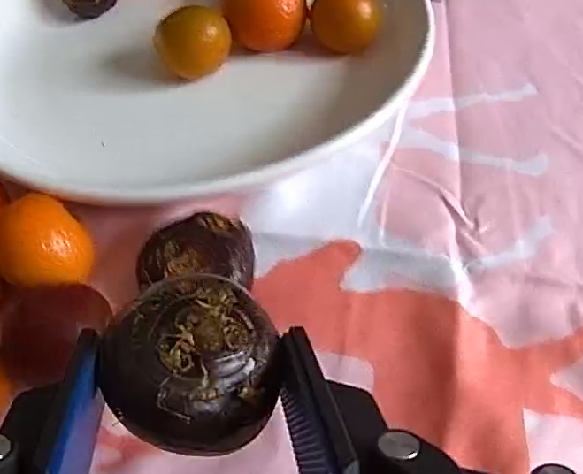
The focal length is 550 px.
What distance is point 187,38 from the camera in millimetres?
229

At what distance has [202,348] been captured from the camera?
0.103 m

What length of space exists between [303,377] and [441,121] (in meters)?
0.173

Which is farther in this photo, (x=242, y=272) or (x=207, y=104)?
(x=207, y=104)

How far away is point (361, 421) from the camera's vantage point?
0.301 ft

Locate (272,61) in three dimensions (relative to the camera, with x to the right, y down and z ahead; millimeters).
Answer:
(-8, -87, 260)

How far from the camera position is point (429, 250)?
0.669ft

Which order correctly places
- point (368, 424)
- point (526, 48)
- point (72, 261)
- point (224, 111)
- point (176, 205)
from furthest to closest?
point (526, 48) > point (224, 111) > point (176, 205) > point (72, 261) > point (368, 424)

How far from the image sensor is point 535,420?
164 millimetres

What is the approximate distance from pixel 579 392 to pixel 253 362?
13.0 cm

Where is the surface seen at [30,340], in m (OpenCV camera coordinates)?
(-0.080, 0.034, 0.154)

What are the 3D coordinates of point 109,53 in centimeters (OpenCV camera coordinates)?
(-9.5, -9.8, 26.7)

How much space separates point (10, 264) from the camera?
0.171 meters

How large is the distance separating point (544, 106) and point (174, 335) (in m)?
0.223

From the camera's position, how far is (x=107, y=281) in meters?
0.197

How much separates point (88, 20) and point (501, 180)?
0.791ft

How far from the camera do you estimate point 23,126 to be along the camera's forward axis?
0.760 ft

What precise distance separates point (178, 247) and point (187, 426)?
9.3 cm

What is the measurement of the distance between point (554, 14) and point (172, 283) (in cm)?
30.0

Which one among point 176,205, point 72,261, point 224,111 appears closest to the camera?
point 72,261

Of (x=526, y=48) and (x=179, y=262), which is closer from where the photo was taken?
(x=179, y=262)

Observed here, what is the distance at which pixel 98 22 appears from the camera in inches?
11.20

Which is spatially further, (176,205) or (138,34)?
(138,34)
